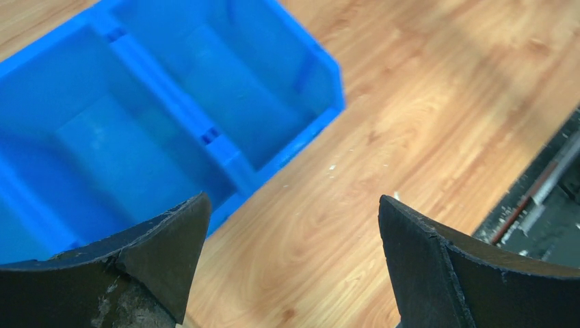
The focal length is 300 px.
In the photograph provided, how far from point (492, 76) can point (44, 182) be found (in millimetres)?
616

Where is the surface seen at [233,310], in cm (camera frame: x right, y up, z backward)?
(-7.6, -17.7, -36.2)

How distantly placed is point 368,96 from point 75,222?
386 mm

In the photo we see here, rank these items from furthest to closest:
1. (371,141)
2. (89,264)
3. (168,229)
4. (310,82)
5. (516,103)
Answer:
(516,103)
(371,141)
(310,82)
(168,229)
(89,264)

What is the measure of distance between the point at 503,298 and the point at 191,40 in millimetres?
442

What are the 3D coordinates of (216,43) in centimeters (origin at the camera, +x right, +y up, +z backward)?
(-11.0, 17.3, -41.2)

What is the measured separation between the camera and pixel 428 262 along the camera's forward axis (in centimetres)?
9.4

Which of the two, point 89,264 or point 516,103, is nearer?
point 89,264

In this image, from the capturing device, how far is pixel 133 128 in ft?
1.23

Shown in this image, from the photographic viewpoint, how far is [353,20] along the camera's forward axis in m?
0.46

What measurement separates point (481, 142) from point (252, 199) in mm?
361

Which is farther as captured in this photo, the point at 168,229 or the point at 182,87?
the point at 182,87

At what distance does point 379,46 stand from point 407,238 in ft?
1.35

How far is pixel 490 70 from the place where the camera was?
48.0 cm

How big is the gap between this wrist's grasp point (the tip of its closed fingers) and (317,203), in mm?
254

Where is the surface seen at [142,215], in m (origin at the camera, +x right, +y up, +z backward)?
(-0.188, -0.060, -0.361)

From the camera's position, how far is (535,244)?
43.6 centimetres

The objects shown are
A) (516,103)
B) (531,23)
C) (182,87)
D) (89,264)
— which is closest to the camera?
(89,264)

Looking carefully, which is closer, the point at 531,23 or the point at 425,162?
the point at 425,162

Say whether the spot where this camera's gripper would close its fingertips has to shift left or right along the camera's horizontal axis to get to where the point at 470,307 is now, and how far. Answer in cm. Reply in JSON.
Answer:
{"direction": "right", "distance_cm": 4.5}

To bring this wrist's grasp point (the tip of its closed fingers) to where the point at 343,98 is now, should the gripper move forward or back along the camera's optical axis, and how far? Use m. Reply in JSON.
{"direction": "forward", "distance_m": 0.201}

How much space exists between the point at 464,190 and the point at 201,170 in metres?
0.38

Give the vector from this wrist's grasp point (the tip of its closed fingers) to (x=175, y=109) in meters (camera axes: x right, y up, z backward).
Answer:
(-0.112, 0.071, -0.129)

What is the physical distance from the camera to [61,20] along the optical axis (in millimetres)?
385

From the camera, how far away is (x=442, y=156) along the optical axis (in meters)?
0.44

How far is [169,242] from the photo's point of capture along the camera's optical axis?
10.2 cm

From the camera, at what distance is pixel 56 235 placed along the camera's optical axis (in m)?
0.25
